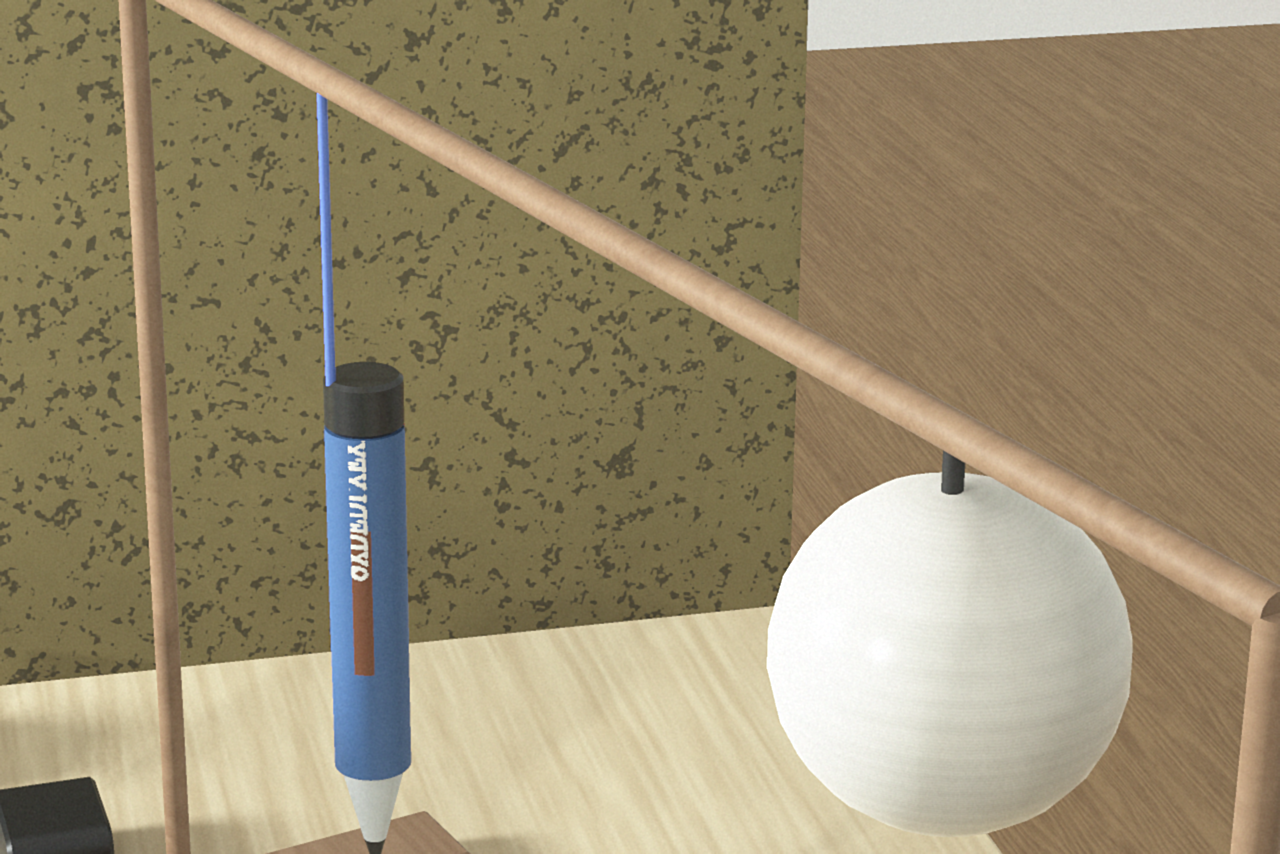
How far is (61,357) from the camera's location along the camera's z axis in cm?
97.1

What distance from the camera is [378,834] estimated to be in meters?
0.683

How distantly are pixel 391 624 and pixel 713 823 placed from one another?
226 millimetres

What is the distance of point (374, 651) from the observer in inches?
25.95

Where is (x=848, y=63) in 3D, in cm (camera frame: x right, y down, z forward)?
(36.2, -63.1, 521.7)

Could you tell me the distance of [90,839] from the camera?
0.811 meters

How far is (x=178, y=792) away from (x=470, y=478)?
26.5 centimetres

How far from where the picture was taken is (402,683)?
667 mm

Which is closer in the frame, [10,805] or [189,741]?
[10,805]

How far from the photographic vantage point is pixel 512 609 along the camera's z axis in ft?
3.431

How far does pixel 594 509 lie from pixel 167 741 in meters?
0.293

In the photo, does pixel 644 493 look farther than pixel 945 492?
Yes

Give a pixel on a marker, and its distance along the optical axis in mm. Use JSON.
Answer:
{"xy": [368, 587], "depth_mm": 653}

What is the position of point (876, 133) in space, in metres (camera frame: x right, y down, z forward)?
(0.379, -0.471, 4.822)

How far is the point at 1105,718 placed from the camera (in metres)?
0.440

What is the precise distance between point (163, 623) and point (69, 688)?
186mm

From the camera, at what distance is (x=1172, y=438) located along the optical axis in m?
3.632
